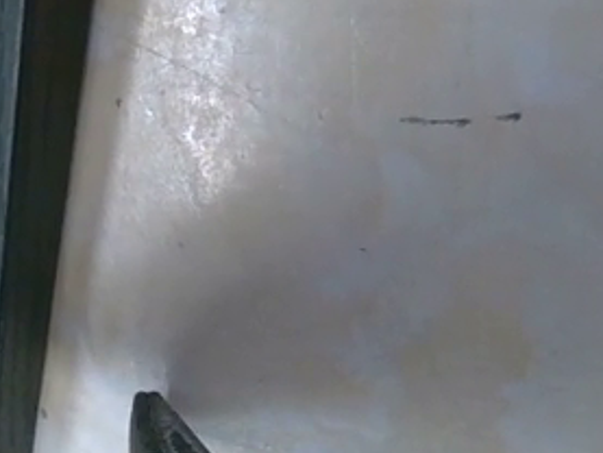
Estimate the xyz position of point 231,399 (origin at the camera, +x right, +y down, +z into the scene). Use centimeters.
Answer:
(-1.1, 2.6, 14.1)

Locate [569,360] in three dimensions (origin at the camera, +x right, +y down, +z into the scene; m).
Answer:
(0.030, 0.016, 0.116)

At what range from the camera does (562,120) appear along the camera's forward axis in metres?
0.105

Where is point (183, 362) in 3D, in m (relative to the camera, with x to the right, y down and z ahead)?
(-0.018, 0.021, 0.142)

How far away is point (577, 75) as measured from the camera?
0.103 metres

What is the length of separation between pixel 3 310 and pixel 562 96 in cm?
8.3

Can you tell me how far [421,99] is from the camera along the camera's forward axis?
0.110 metres

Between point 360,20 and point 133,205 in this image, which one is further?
point 133,205

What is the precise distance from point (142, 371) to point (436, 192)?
0.058 meters

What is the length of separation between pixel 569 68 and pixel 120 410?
88mm

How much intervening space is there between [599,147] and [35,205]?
0.074m

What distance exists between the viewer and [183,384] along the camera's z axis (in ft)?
0.472

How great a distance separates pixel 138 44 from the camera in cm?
12.2

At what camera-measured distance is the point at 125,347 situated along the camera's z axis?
0.478 feet

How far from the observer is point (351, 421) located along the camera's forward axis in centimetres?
13.3

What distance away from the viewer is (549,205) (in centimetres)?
11.0

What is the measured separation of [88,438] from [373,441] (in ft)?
0.177

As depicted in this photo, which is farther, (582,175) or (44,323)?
(44,323)

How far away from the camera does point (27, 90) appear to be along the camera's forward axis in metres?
0.122
